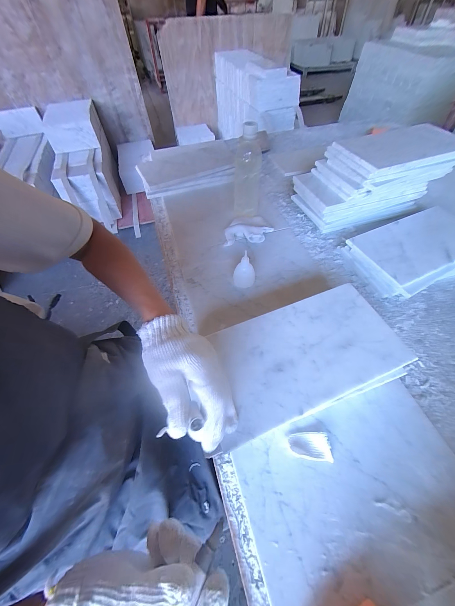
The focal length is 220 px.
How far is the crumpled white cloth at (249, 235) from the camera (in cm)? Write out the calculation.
Edge pixels: (224, 235), (273, 230)
Physical size ≈ 12.4 cm
Size in the image = √((273 − 224)² + (235 − 230)²) = 49 px
Depth = focal length × physical size / size in the image = 220 × 12.4 / 49 = 55.7 cm
